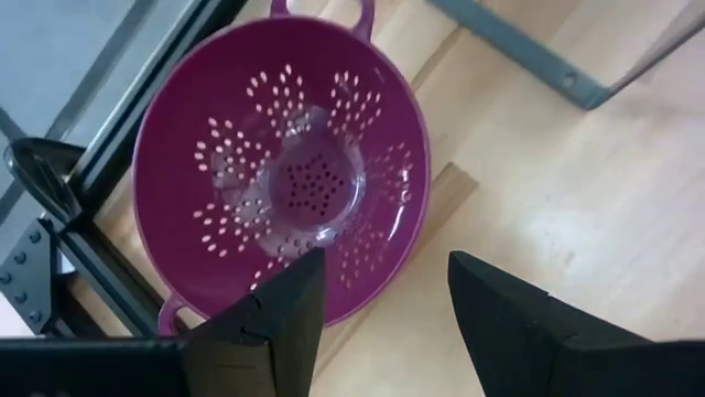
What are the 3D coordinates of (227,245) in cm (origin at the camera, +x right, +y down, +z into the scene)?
(-7.5, 2.5, 20.8)

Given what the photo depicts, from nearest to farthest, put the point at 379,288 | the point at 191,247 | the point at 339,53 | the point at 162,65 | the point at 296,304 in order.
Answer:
the point at 296,304, the point at 379,288, the point at 339,53, the point at 191,247, the point at 162,65

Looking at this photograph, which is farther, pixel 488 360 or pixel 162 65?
pixel 162 65

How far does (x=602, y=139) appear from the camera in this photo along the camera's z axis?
0.192 meters

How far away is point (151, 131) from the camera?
0.182 meters

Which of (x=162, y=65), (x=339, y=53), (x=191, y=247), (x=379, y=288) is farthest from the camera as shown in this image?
(x=162, y=65)

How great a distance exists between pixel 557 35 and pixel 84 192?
1.070 ft

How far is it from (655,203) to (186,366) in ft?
0.753

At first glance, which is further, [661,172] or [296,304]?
[661,172]

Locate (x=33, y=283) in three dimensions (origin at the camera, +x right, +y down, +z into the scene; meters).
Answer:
(-0.231, 0.059, 0.253)

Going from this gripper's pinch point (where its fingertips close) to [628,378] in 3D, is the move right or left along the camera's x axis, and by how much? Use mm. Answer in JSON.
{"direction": "right", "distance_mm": 24}

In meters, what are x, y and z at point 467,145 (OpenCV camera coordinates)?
(0.065, -0.033, 0.208)

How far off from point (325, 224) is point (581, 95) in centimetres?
16.1

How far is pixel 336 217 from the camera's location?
0.217 m

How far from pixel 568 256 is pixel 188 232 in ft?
0.686

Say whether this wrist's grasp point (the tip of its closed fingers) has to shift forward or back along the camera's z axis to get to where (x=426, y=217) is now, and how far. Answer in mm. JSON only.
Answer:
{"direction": "forward", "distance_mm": 103}

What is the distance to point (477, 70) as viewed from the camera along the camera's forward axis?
0.209m

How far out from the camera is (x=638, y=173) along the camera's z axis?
0.613ft

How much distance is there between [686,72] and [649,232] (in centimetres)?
8.5

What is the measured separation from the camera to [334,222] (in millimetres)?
217

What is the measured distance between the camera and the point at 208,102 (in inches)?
7.69

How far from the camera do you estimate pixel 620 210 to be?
18.8 centimetres

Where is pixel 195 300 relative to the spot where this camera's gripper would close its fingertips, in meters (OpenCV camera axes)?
(-0.089, 0.029, 0.064)

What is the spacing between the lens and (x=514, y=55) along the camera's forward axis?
0.203m

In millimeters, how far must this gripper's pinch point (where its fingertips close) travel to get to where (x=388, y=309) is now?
115

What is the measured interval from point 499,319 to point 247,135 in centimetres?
18.1

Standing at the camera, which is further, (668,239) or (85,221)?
(85,221)
